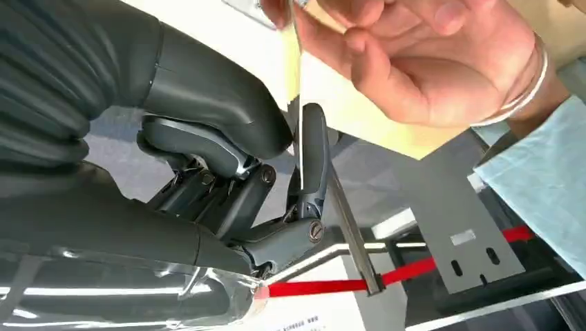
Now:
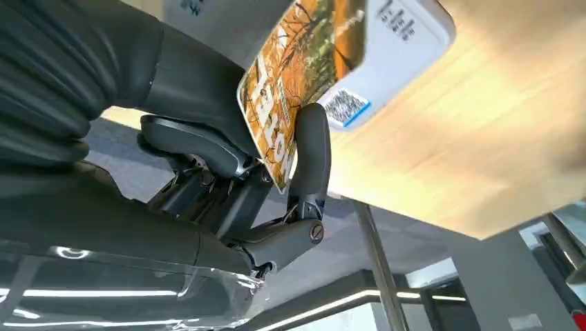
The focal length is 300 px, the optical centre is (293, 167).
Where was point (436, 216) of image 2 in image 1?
[376, 134]
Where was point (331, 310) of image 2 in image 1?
[307, 267]
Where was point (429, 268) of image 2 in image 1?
[392, 219]
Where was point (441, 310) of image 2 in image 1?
[405, 256]
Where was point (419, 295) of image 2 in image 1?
[384, 245]
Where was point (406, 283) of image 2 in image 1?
[372, 235]
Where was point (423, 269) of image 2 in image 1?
[387, 220]
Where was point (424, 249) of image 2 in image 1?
[386, 201]
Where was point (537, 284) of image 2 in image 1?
[473, 206]
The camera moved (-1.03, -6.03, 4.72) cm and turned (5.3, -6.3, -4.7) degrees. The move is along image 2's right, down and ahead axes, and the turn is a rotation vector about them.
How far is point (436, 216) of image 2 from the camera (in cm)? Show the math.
Match in image 1: (376, 134)
Lens distortion: small
Corrected for the turn = (376, 134) rotated by (-5.3, 6.3, 4.7) degrees = (414, 170)
Parallax in y = 170 − 216 = -46 px
Pixels from centre = 170 − 167 = 3 px
Depth = (focal length × move down − pixels from centre × move ahead) ÷ parallax = (300 × (-6.03) − 3 × 4.72) ÷ (-46) = (-1809 − 14.16) ÷ (-46) = -1823.16 ÷ (-46) = 39.6 cm
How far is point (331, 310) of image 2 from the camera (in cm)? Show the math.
Match in image 1: (307, 267)
Lens distortion: small
Corrected for the turn = (307, 267) rotated by (-5.3, 6.3, 4.7) degrees = (332, 302)
Parallax in y = 302 − 310 = -8 px, too small to triangulate
Depth ≈ 283.8 cm
